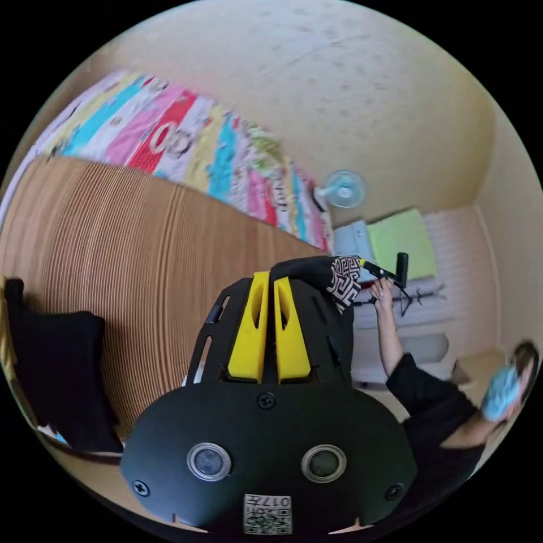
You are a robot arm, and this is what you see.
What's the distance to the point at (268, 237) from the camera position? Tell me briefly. Estimated at 758 millimetres.
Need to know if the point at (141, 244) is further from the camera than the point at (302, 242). no
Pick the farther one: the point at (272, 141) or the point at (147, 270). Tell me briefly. That's the point at (272, 141).
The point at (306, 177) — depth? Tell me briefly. 1275 millimetres from the camera.
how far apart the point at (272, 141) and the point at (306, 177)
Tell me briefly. My estimate is 539 millimetres.
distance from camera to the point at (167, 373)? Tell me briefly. Depth: 335 millimetres.
